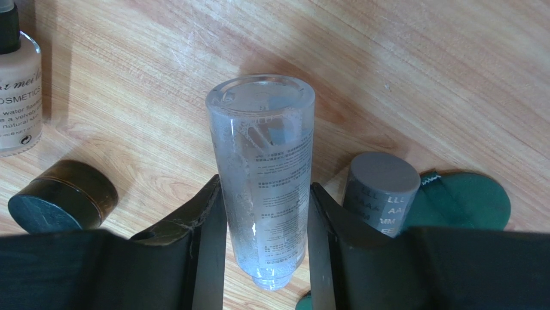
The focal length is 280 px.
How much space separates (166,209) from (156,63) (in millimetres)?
98

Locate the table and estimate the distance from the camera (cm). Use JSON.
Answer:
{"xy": [420, 77], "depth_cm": 11.2}

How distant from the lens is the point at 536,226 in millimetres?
146

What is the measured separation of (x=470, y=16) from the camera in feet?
0.320

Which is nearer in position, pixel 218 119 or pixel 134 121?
pixel 218 119

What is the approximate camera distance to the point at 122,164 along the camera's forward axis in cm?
16.6

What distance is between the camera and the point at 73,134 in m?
0.158

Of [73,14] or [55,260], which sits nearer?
[55,260]

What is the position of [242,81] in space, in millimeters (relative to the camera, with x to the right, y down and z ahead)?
(-12, -30, 113)

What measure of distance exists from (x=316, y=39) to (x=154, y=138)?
3.89 inches

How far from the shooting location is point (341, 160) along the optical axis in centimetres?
14.1

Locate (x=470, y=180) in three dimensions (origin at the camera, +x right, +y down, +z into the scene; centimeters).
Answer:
(9.7, 1.3, 13.3)

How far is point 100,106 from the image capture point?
144 millimetres

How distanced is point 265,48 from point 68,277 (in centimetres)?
10.2

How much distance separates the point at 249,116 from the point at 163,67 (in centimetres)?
6.0

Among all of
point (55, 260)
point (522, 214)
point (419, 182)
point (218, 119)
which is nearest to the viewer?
point (55, 260)

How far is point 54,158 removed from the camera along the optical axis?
0.172m

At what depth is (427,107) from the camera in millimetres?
118
